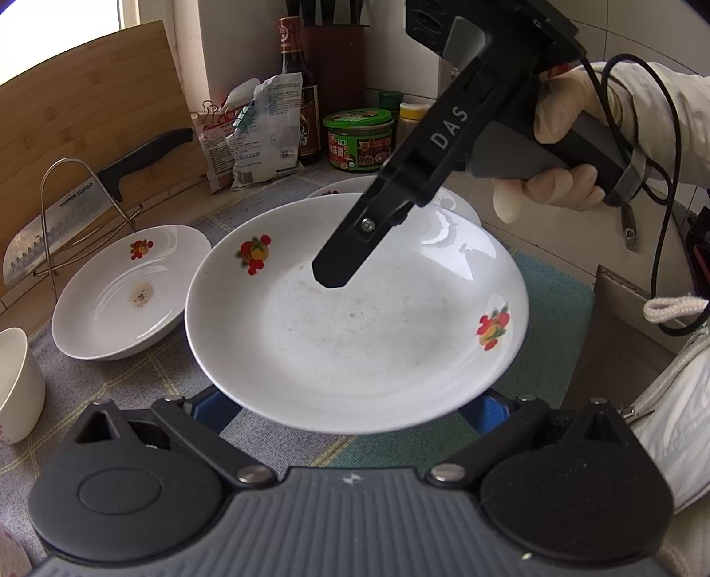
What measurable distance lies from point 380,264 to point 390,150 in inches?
13.20

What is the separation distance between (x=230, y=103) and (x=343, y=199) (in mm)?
338

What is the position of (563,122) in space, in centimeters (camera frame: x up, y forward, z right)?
(8.7, 12.2, 10.5)

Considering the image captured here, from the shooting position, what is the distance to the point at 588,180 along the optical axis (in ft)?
0.48

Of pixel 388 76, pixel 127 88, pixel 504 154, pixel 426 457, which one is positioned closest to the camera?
pixel 504 154

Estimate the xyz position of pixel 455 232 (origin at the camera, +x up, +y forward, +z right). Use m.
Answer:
(0.036, 0.181, 0.059)

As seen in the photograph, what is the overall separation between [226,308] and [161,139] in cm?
28.8

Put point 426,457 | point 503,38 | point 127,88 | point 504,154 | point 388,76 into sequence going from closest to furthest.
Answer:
point 503,38
point 504,154
point 426,457
point 127,88
point 388,76

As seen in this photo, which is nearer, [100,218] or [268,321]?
[268,321]

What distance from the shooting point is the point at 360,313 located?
6.70 inches

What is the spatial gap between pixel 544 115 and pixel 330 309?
0.496 ft

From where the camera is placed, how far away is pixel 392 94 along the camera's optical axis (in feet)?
1.44

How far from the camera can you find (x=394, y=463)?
170 mm

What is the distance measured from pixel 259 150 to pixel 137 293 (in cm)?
25.4

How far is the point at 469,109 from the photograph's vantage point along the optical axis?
9.9 centimetres

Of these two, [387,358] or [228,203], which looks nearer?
[387,358]

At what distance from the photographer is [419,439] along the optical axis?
0.18 m

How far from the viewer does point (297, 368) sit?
0.15 meters

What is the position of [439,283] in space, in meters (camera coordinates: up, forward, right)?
(0.007, 0.178, 0.048)

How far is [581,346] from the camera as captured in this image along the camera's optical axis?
0.731ft

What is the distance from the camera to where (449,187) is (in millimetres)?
420

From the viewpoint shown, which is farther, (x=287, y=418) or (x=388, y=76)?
(x=388, y=76)

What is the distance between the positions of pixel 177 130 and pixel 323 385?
0.35m
